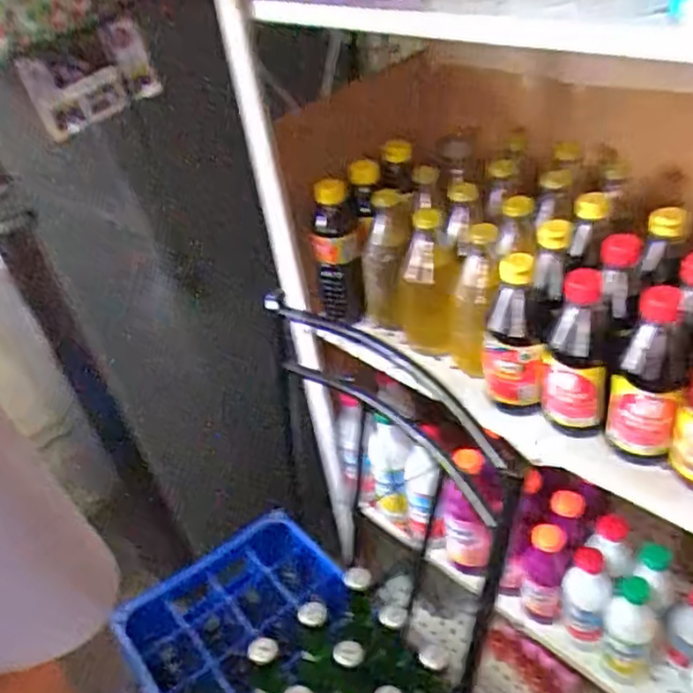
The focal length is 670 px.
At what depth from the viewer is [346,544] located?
109.1 centimetres

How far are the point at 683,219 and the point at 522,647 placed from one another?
831 millimetres

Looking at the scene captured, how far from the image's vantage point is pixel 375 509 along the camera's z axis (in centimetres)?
101.2

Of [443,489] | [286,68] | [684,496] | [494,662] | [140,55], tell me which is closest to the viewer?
[684,496]

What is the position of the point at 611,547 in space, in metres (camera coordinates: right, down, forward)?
(0.312, 0.237, 0.786)

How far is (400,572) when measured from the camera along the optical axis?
1.24 m

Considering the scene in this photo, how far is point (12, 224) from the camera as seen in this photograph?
2.568 feet

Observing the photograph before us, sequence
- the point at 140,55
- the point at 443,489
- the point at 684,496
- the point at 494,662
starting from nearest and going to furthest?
the point at 684,496, the point at 140,55, the point at 443,489, the point at 494,662

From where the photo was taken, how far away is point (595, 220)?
0.69 meters

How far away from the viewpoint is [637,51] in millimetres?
405

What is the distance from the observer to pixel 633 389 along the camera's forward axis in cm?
57.3

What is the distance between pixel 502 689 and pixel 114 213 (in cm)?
99.6

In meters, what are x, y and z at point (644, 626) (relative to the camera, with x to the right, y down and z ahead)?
(0.330, 0.311, 0.740)

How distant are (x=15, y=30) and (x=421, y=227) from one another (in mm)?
455

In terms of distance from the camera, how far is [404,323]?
766 mm

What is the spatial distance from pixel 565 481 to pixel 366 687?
0.35 meters

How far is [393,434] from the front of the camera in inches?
35.10

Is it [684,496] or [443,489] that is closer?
[684,496]

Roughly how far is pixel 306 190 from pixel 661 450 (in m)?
0.47

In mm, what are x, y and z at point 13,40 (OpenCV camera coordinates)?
(-338, -311, 678)

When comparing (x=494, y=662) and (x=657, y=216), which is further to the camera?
(x=494, y=662)

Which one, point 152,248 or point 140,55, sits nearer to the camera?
point 140,55

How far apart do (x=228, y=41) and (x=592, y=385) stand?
457 millimetres
